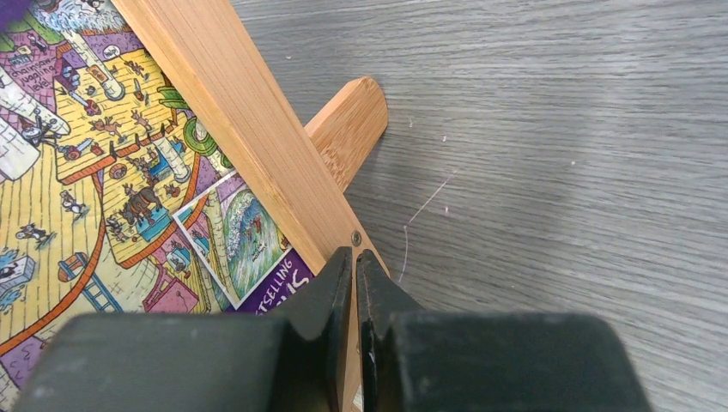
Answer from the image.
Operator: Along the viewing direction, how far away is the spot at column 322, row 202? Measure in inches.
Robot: 6 in
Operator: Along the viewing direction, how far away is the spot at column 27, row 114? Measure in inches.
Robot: 4 in
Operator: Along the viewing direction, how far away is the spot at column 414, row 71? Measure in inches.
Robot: 8 in
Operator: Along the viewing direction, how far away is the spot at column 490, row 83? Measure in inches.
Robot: 7 in
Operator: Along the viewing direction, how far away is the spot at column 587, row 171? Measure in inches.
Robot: 6 in
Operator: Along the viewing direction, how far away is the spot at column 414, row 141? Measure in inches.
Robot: 8 in
